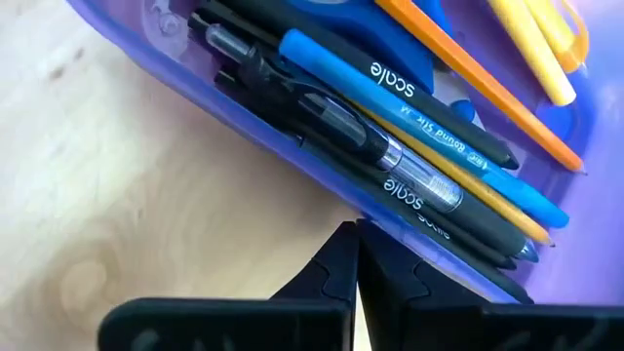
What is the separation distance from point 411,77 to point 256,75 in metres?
0.06

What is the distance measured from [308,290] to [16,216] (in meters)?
0.09

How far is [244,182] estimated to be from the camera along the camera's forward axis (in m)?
0.12

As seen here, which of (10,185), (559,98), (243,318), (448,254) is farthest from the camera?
(559,98)

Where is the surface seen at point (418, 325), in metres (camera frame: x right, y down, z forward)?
(0.017, 0.024, 0.052)

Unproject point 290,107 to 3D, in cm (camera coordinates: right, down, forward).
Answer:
(-0.8, -2.3, 10.1)

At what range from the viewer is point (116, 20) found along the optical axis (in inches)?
3.61

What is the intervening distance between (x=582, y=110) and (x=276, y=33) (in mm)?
163

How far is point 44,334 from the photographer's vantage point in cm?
9.4

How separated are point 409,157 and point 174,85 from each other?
0.08 meters

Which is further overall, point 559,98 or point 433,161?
point 559,98

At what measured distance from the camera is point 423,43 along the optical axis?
0.11 m

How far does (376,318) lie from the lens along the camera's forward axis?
3.03 inches

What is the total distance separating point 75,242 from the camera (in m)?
0.10

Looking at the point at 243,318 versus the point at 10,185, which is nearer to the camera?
the point at 243,318

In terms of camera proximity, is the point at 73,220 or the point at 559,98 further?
the point at 559,98

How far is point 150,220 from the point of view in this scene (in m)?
0.11

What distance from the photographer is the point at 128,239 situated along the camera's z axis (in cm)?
10.3

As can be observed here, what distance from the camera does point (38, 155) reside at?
0.309 feet

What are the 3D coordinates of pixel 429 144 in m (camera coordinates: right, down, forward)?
(0.040, -0.012, 0.110)

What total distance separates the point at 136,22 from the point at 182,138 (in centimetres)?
3.9

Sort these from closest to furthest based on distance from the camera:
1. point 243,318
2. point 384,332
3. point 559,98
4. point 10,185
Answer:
point 243,318, point 384,332, point 10,185, point 559,98

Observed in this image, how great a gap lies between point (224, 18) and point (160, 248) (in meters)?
0.08
